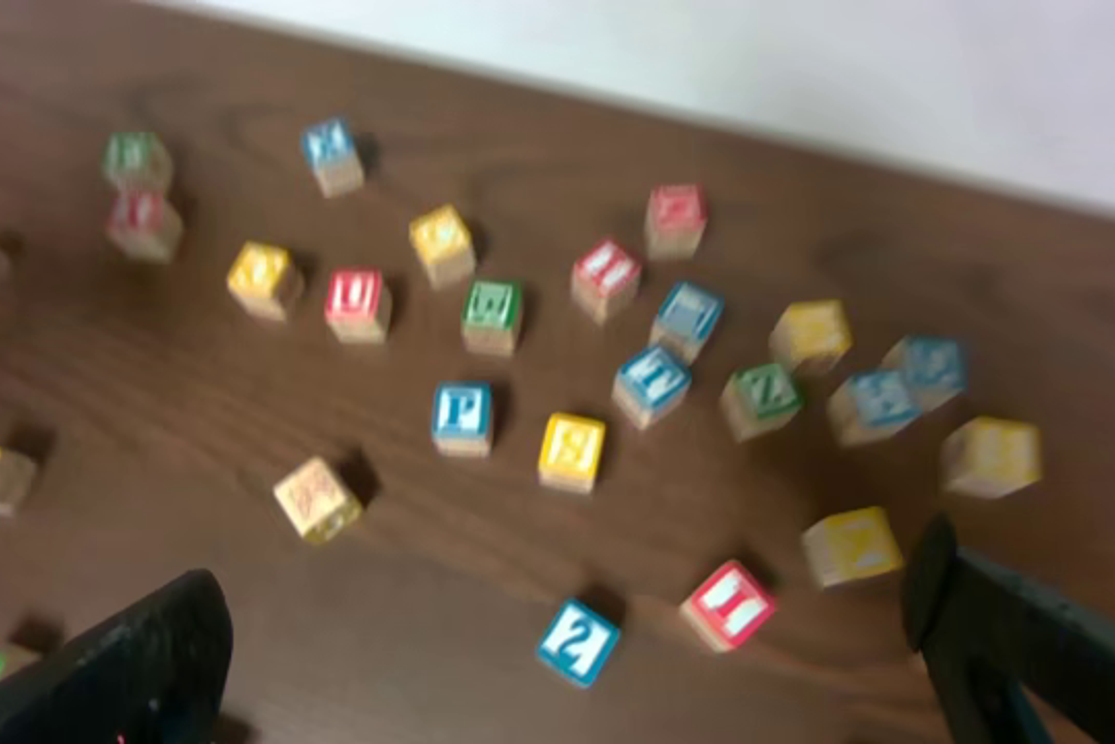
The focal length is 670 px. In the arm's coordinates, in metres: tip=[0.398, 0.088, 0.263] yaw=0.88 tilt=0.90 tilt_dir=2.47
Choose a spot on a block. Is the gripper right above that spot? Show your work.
Block: pixel (581, 639)
Going straight down, the gripper lands at: (569, 682)
Gap right in the image ≈ 0.006 m
Gap up in the image ≈ 0.018 m
Image right, in the arm's axes = (cos(yaw), sin(yaw)) = (cos(0.88), sin(0.88)) = (0.637, 0.771)
Image up, in the arm's axes = (-sin(yaw), cos(yaw)) = (-0.771, 0.637)
Move = gap right × image right + gap up × image up = 0.006 × (0.637, 0.771) + 0.018 × (-0.771, 0.637) = (-0.010, 0.016) m
Goal = tip + move = (0.398, 0.088) + (-0.010, 0.016) = (0.388, 0.104) m
Length of the move = √((-0.010)² + 0.016²) = 0.019 m
Lined up (within 0.02 m)? 0.019 < 0.02, so yes
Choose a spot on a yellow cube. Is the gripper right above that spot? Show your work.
Yellow cube: pixel (575, 435)
Going straight down, the gripper lands at: (569, 682)
Gap right in the image ≈ 0.004 m
Gap up in the image ≈ 0.120 m
Image right, in the arm's axes = (cos(yaw), sin(yaw)) = (cos(0.88), sin(0.88)) = (0.637, 0.771)
Image up, in the arm's axes = (-sin(yaw), cos(yaw)) = (-0.771, 0.637)
Move = gap right × image right + gap up × image up = 0.004 × (0.637, 0.771) + 0.120 × (-0.771, 0.637) = (-0.090, 0.080) m
Goal = tip + move = (0.398, 0.088) + (-0.090, 0.080) = (0.308, 0.168) m
Length of the move = √((-0.090)² + 0.080²) = 0.120 m
Lined up (within 0.02 m)? 0.120 ≥ 0.02, so no
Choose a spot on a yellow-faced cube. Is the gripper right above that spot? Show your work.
Yellow-faced cube: pixel (994, 447)
Going straight down, the gripper lands at: (569, 682)
Gap right in the image ≈ 0.224 m
Gap up in the image ≈ 0.112 m
Image right, in the arm's axes = (cos(yaw), sin(yaw)) = (cos(0.88), sin(0.88)) = (0.637, 0.771)
Image up, in the arm's axes = (-sin(yaw), cos(yaw)) = (-0.771, 0.637)
Move = gap right × image right + gap up × image up = 0.224 × (0.637, 0.771) + 0.112 × (-0.771, 0.637) = (0.056, 0.244) m
Goal = tip + move = (0.398, 0.088) + (0.056, 0.244) = (0.454, 0.332) m
Length of the move = √(0.056² + 0.244²) = 0.250 m
Lined up (within 0.02 m)? 0.250 ≥ 0.02, so no
